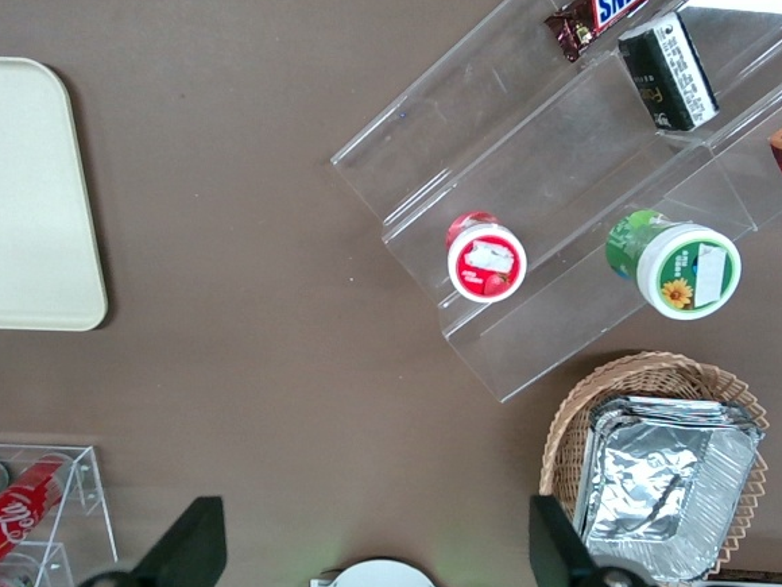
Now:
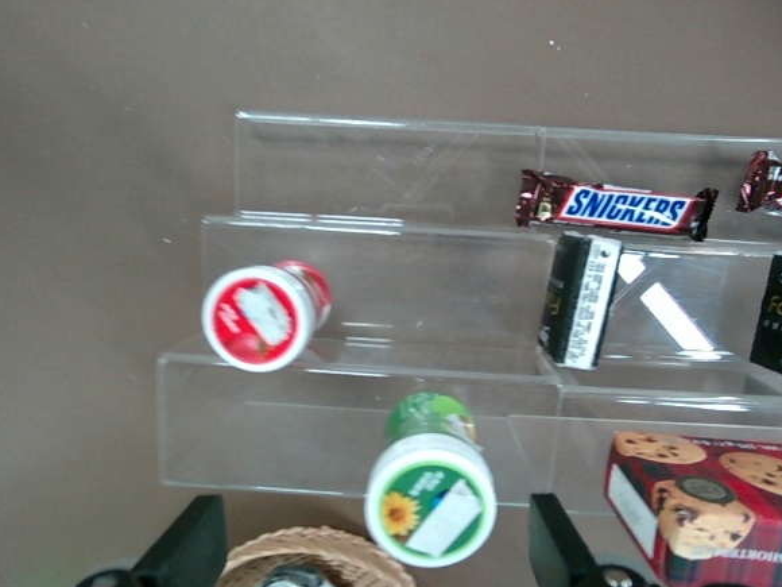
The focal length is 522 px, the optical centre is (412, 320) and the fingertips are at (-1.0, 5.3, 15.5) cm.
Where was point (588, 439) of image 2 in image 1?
[747, 160]
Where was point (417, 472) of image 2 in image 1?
[671, 261]
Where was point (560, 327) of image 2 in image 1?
[672, 105]
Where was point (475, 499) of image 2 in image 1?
[718, 249]
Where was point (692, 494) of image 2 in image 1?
out of view
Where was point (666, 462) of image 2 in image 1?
out of view
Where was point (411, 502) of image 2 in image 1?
[680, 280]
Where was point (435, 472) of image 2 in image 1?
[681, 252]
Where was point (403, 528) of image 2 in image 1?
[686, 298]
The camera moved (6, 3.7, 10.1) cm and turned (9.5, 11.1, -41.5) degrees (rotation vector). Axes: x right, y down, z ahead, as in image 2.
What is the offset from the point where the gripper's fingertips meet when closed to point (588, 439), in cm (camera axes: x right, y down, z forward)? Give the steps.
In image 1: (747, 160)
Lens distortion: small, but the point shifts too little to triangulate reliably
Estimated depth: about 30.0 cm
Right of the camera = (x - centre x) * depth / focal length = (588 - 412) * 30.0 / 522 = 10.1 cm
Down from the camera = (y - centre y) * depth / focal length = (439 - 320) * 30.0 / 522 = 6.8 cm
Offset = (right, down, depth) - fingertips = (10.1, 6.8, 30.0) - (-1.0, 5.3, 15.5) = (11.1, 1.5, 14.5) cm
Between the fingers? no
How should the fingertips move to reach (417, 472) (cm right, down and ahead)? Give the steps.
In image 1: (671, 261)
Lens distortion: small
Without the rotation = (671, 261) rotated by (-9.5, -11.1, 41.5) degrees = (513, 485)
Disparity in x = 513 - 417 = 96 px
Pixels from centre = 513 - 412 = 101 px
Depth = (focal length * move right - pixels from centre * move ahead) / disparity = (522 * 6 - 101 * 10.1) / 96 = (3132 - 1020.1) / 96 = 2111.9 / 96 = 22.0 cm
Right of the camera = (x - centre x) * depth / focal length = (417 - 412) * 22.0 / 522 = 0.2 cm
Down from the camera = (y - centre y) * depth / focal length = (472 - 320) * 22.0 / 522 = 6.4 cm
Offset = (right, down, depth) - fingertips = (0.2, 6.4, 22.0) - (-1.0, 5.3, 15.5) = (1.2, 1.1, 6.5) cm
Between the fingers? no
